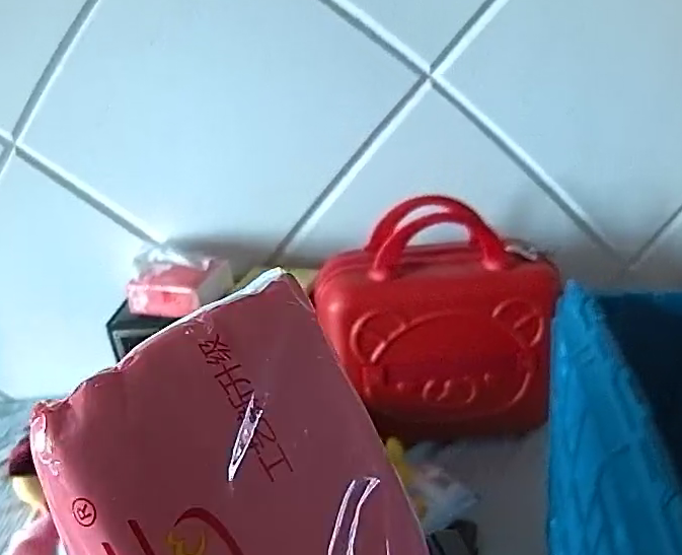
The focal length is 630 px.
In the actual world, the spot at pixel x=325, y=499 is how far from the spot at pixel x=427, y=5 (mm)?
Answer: About 796 millimetres apart.
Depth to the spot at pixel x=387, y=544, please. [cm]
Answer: 9.2 centimetres or so.
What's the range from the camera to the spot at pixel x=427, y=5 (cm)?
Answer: The spot at pixel x=427, y=5 sits about 77.0 centimetres away.
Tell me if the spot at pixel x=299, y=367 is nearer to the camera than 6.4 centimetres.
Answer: Nope
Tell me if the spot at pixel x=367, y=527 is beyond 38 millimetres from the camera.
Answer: Yep
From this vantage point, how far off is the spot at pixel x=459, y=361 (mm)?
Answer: Looks like 721 millimetres.
